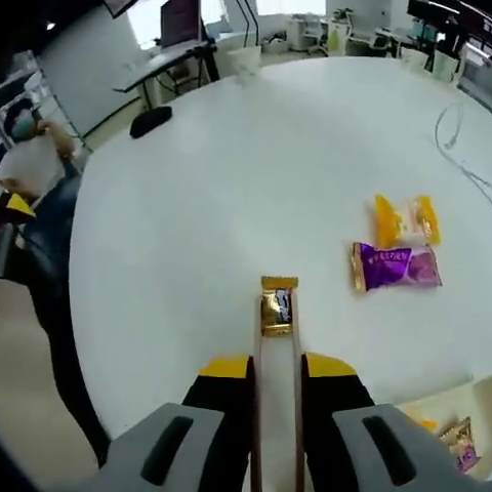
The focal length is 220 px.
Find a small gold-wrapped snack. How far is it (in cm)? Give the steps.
Position in the image: (276, 287)
Endpoints: (277, 335), (279, 276)
Apparent size = √((279 - 277)² + (335 - 276)²) = 59 px
Actual size ≈ 4.2 cm
Distance from the camera = focal length × actual size / apparent size = 220 × 4.2 / 59 = 15.7 cm
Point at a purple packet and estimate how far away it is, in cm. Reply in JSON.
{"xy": [399, 265], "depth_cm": 15.1}
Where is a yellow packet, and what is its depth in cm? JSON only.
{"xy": [410, 224], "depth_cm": 16.6}
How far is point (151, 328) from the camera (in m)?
0.17
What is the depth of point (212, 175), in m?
0.24
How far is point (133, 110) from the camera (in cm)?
219.0
